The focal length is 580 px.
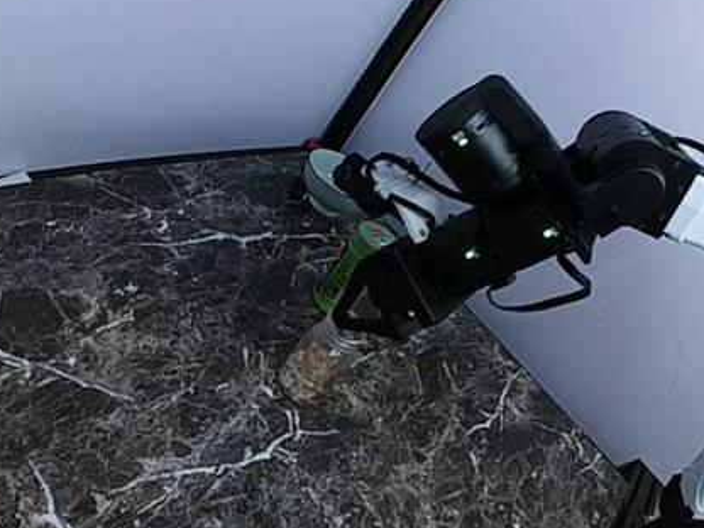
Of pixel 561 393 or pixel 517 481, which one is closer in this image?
pixel 517 481

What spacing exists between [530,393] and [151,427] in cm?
52.0

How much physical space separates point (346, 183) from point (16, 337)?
299 millimetres

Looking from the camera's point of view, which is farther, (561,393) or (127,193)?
(561,393)

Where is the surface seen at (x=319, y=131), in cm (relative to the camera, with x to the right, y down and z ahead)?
(-5.7, -22.4, 96.6)

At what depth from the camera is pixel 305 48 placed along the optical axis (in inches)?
30.59

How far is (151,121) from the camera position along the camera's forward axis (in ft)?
2.214

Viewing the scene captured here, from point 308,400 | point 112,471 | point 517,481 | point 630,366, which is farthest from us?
point 630,366

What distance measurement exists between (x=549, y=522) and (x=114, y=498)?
1.532 feet

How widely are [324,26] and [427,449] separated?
1.863 ft

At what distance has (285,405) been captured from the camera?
0.530 metres

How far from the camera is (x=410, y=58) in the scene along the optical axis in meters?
0.907

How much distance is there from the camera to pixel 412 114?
3.031 ft

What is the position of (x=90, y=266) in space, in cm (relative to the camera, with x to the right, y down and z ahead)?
(-25.1, 0.0, 52.2)

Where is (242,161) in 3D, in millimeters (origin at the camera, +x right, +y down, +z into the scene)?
(-153, -144, 799)

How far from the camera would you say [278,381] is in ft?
1.794

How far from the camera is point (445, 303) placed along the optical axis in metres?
0.421

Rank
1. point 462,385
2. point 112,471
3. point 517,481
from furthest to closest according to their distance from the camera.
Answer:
point 462,385 > point 517,481 > point 112,471

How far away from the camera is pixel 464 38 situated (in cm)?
84.3

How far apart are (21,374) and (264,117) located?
543 mm

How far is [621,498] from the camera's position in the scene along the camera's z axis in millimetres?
688

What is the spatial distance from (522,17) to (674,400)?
0.605 m

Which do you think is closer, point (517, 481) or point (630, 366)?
point (517, 481)
